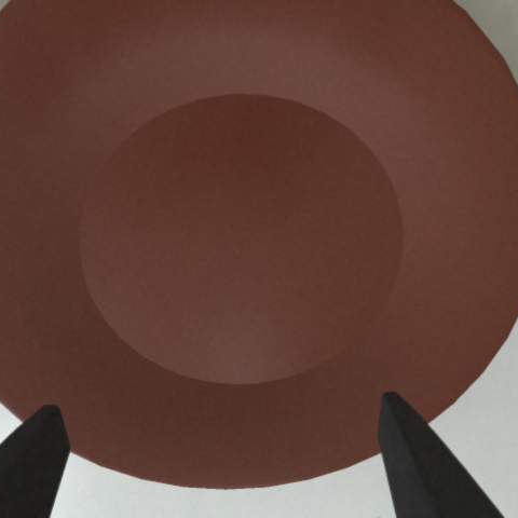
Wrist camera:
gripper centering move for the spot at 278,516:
Right by 1 inch, down by 6 inches.
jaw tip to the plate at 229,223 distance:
3 inches.
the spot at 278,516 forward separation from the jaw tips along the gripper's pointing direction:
3 inches.
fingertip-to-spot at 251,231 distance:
3 inches.
